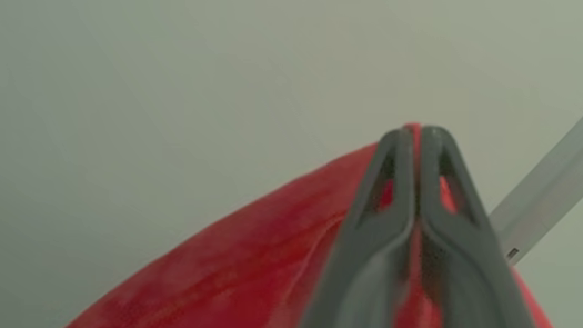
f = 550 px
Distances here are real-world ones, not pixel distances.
Query: How far is point <36, 232> away from point <432, 85>?
Result: I'd say 0.366 metres.
Query: what depth is point <489, 117> at
Result: 0.480 metres or so.
Query: Can you tell how far point <194, 48> is from the camera?
Result: It's roughly 0.445 metres from the lens.
Query: Estimate how far from the lens point <36, 232> is.
Result: Depth: 0.517 metres.
Query: Distance of point <299, 37> relative to point <194, 48>?
Result: Roughly 0.082 metres.
